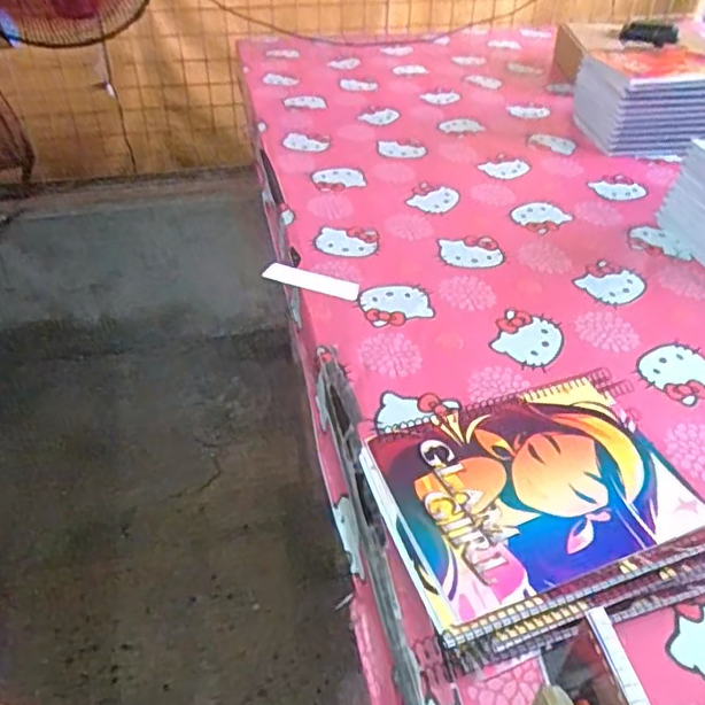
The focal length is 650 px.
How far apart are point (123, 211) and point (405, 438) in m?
1.450

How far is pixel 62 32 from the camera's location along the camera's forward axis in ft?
4.162

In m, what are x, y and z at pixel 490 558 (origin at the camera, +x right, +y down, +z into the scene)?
(0.088, 0.130, 0.413)

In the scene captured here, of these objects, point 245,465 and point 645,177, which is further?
point 245,465

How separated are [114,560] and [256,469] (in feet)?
1.235

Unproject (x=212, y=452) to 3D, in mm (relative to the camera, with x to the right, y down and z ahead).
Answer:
(-344, 248, 1610)

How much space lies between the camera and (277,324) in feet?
6.701

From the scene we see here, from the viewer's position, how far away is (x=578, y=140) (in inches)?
42.31

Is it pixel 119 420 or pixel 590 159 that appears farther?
pixel 119 420

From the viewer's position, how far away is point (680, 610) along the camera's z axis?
446 millimetres

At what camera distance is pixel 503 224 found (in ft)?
2.813

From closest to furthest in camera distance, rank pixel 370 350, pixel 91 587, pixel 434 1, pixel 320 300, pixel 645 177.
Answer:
pixel 370 350 < pixel 320 300 < pixel 645 177 < pixel 91 587 < pixel 434 1

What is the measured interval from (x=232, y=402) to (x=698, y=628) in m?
1.489

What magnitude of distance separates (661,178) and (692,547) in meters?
0.725

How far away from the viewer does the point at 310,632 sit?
1300mm

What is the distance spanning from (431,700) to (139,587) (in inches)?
46.73

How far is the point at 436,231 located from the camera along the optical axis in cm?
83.6

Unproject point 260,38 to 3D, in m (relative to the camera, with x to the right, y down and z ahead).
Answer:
(-0.205, -0.697, 1.449)

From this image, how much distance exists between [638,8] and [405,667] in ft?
5.976

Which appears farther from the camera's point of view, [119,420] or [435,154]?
[119,420]

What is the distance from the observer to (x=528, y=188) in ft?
3.071

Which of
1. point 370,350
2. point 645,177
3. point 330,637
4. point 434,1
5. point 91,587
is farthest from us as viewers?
point 434,1

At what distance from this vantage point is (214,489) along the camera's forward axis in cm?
156.2
